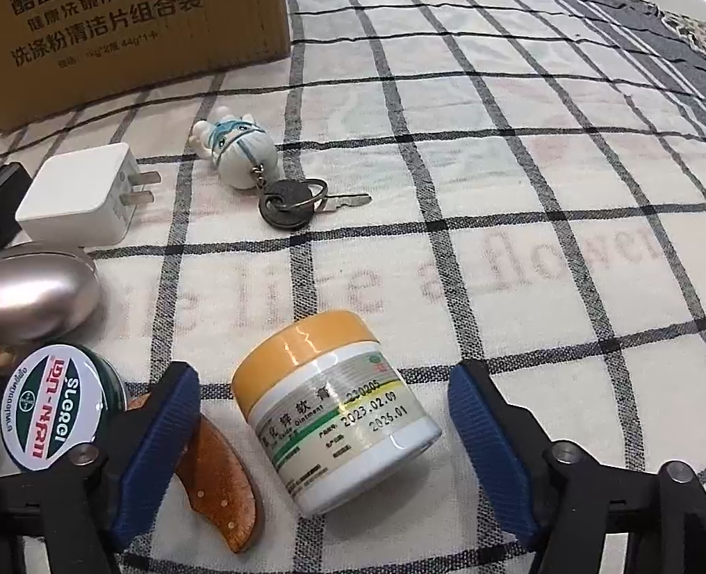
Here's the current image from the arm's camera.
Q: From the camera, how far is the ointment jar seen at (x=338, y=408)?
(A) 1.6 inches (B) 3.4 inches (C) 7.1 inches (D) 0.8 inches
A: B
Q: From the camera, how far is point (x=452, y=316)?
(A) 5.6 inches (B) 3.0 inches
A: A
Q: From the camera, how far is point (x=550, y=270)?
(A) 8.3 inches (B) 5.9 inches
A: B
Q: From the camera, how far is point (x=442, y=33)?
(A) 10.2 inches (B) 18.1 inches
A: A
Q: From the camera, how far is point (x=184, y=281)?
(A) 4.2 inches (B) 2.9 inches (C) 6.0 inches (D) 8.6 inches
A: C
